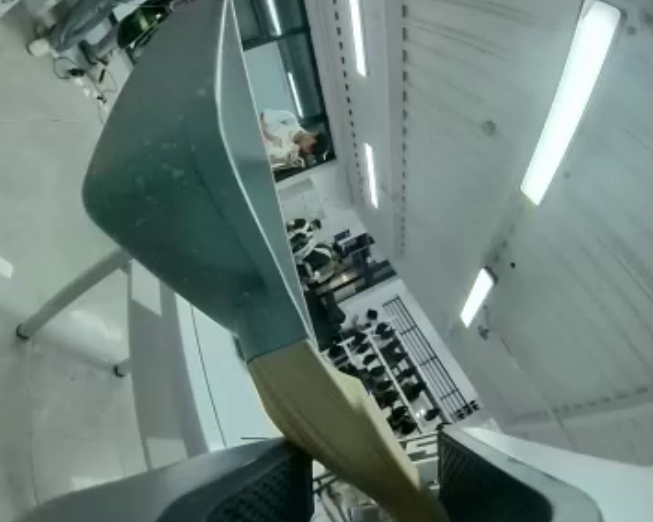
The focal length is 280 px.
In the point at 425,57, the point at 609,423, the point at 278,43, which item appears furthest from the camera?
the point at 278,43

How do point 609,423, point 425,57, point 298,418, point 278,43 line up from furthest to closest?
point 278,43 → point 425,57 → point 609,423 → point 298,418

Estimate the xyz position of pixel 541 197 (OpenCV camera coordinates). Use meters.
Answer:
(1.366, -0.455, 1.463)

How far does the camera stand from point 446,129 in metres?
2.854

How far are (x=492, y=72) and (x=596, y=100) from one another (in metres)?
0.970

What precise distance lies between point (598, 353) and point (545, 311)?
2.286 feet

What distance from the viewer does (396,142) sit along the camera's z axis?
394.4 cm

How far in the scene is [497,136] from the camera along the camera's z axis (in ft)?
7.035

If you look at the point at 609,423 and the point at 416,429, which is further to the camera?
the point at 416,429

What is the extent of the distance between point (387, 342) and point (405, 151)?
120.85 inches

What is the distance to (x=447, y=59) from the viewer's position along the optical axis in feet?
7.521

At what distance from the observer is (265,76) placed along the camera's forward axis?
5.099 m

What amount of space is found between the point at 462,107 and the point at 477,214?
1.206m

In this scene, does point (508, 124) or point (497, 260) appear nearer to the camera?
point (508, 124)

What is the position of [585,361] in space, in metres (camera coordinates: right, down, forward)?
(2.430, 0.911, 1.815)

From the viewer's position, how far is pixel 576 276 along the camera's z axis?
5.755 ft

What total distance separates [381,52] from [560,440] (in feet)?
17.592

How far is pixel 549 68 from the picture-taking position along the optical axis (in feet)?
4.461

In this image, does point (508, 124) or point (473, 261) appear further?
point (473, 261)

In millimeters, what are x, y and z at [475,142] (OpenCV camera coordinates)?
(1456, -1250, 2477)

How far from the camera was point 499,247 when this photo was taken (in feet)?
8.615

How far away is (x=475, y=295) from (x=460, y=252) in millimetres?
975

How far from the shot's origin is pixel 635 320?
4.048 feet
